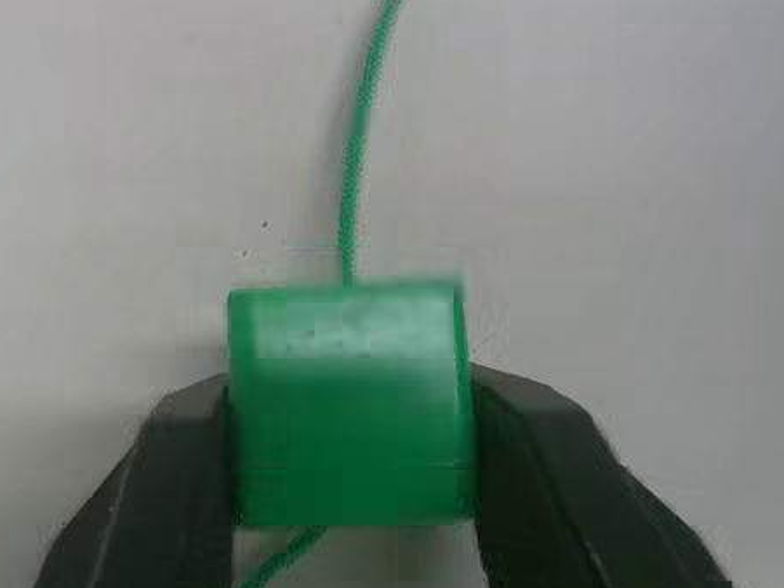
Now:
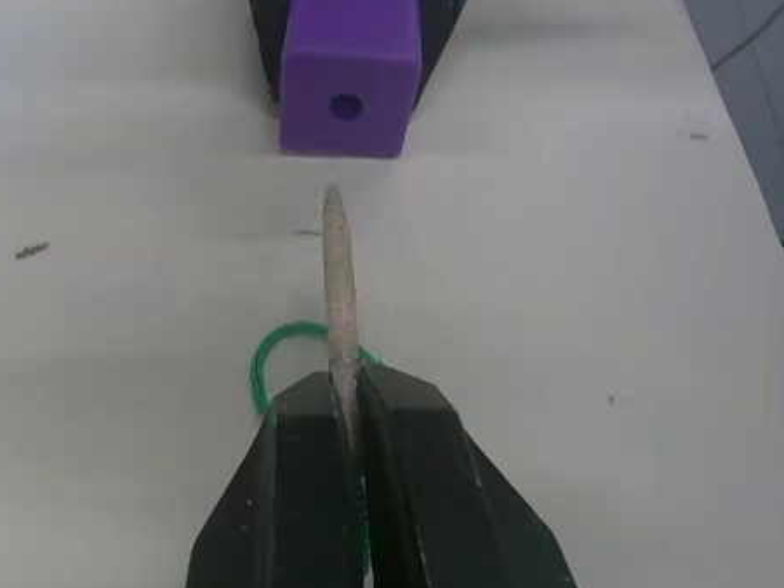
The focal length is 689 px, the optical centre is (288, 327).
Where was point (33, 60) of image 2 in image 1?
out of view
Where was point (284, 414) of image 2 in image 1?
on the gripper
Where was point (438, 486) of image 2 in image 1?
on the gripper
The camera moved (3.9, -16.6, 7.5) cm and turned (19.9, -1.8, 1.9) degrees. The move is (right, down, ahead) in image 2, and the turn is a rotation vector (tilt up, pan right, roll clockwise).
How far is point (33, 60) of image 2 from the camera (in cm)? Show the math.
Match in image 1: out of view, so can't triangulate
Depth by eye ~ 18.5 cm
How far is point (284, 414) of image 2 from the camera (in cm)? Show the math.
Match in image 1: it moves with the camera, so can't triangulate
Depth by eye ~ 7.9 cm
